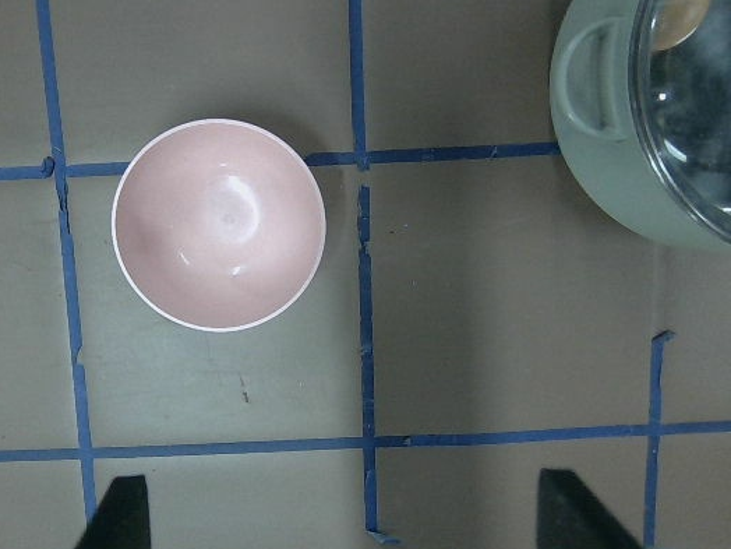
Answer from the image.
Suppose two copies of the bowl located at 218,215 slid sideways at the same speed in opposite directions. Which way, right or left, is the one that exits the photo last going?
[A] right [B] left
[A]

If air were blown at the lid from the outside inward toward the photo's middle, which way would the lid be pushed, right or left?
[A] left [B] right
[A]

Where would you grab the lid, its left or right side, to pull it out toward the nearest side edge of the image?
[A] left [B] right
[B]

